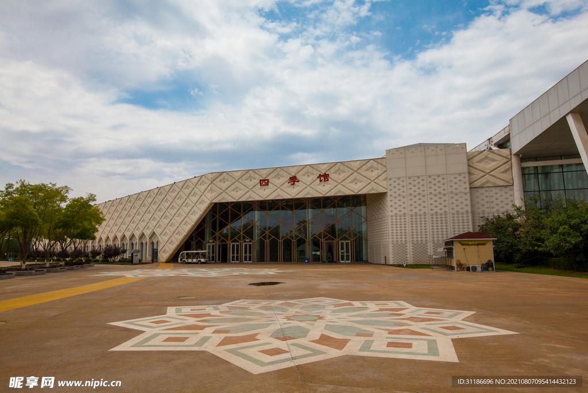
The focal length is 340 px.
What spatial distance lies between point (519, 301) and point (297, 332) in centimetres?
694

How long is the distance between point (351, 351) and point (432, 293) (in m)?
7.28

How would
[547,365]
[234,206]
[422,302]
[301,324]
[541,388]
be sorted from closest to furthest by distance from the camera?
[541,388], [547,365], [301,324], [422,302], [234,206]

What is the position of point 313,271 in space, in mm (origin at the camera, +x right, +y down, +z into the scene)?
(1316, 4998, 22594)

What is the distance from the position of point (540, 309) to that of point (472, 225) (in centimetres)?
2317

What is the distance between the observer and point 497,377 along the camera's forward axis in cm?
384

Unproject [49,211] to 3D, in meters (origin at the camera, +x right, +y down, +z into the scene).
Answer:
(-21.76, 1.33, 30.22)

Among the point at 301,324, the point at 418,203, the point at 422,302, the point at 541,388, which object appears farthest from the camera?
the point at 418,203

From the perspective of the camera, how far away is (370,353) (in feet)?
15.5

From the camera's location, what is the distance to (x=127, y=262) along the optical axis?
4431 cm

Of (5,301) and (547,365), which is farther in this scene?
(5,301)

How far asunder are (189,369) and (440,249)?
1131 inches

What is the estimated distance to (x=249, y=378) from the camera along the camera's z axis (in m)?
3.86

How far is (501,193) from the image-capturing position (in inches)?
1153

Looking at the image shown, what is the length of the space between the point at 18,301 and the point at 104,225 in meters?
49.3

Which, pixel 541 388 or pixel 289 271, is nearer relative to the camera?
pixel 541 388

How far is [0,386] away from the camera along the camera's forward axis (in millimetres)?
3723

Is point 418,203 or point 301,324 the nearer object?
point 301,324

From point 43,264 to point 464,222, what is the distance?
1577 inches

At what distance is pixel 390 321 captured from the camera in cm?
675

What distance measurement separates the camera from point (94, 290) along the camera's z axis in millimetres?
13039

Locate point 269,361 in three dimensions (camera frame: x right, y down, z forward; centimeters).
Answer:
(-32, 214, 442)

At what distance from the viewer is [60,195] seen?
30.3 meters
